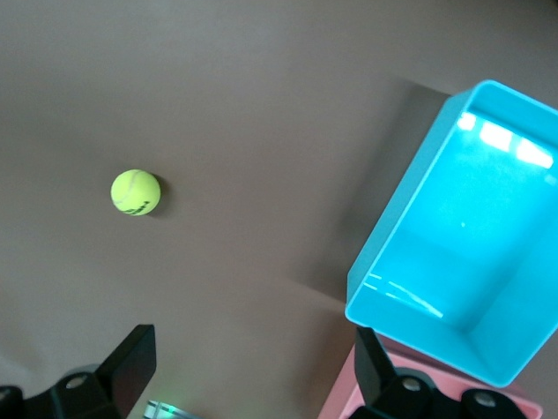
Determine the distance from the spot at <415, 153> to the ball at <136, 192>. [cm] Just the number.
38.9

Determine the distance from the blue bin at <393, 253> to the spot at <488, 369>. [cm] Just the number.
19.9

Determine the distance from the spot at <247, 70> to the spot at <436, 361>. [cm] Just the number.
47.5

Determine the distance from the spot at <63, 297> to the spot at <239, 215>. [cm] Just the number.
34.8

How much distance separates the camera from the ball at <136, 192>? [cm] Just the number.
46.6

